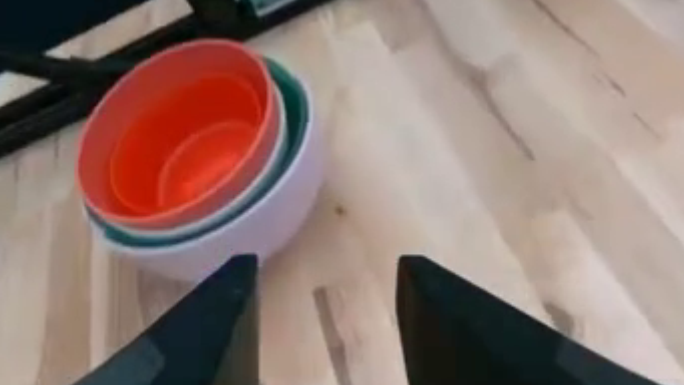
<question>How far in front of the tool tip does the green bowl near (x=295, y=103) sit along the gripper's axis, ignoring sideways offset? Roughly is fine.</question>
<answer>The green bowl is 34 centimeters ahead.</answer>
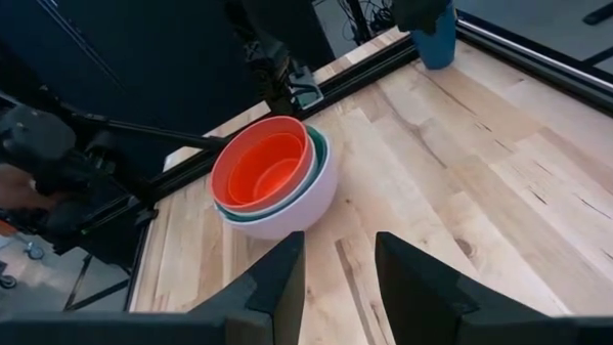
<question>How far in front of the tool tip does the green bowl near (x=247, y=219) sit along the gripper's axis, ignoring sideways offset? Roughly is fine.</question>
<answer>The green bowl is 28 centimeters ahead.</answer>
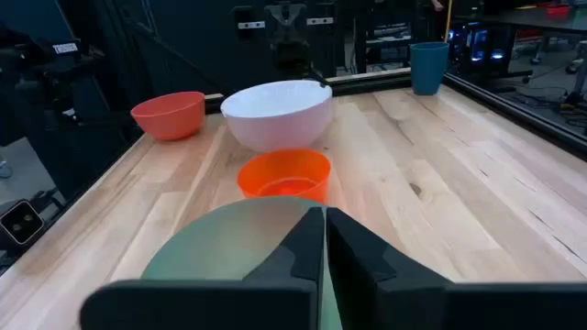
<question>How far in front of the tool tip does the large white bowl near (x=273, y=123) sit along the gripper's axis, ignoring sideways offset? Roughly is fine.</question>
<answer>The large white bowl is 32 centimeters ahead.</answer>
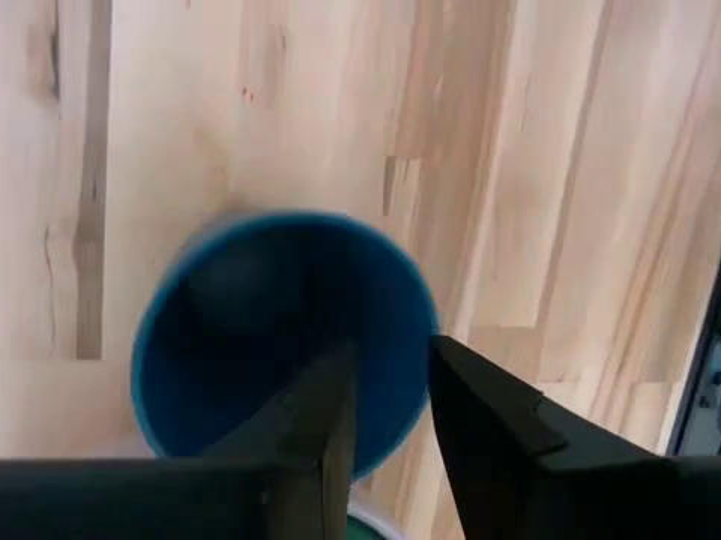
<question>How far in front of the tool tip does the blue cup sit along the gripper's axis, ignoring sideways offset? Roughly is fine.</question>
<answer>The blue cup is 11 centimeters ahead.</answer>
